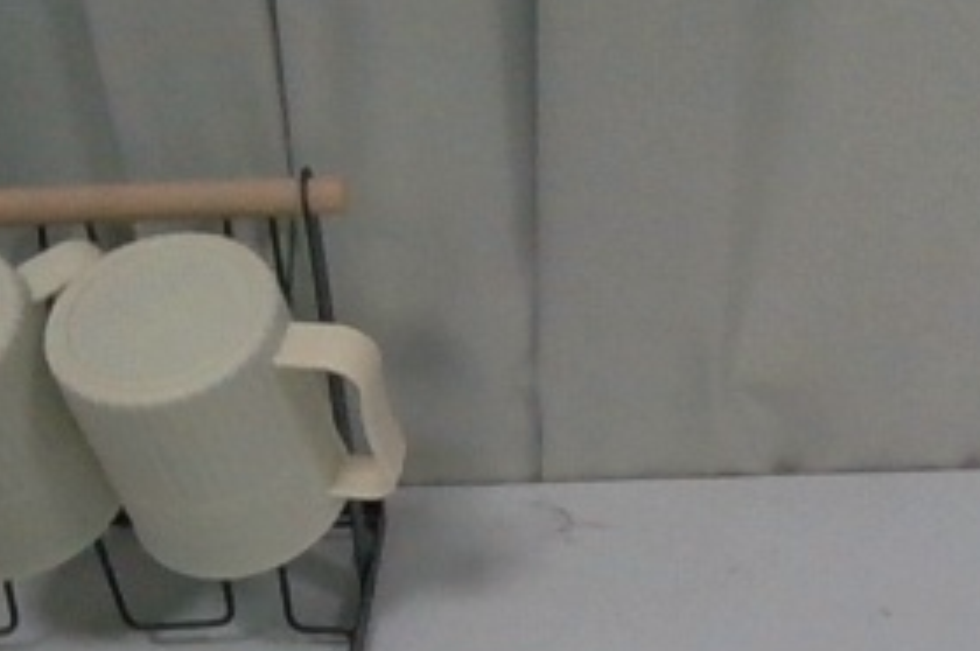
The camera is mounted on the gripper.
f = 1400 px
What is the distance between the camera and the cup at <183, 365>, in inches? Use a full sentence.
Measured from the camera, the cup at <183, 365> is 16.9 in away.
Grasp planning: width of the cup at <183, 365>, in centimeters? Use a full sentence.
To fit around the cup at <183, 365>, the fingers should spread 9.1 cm.
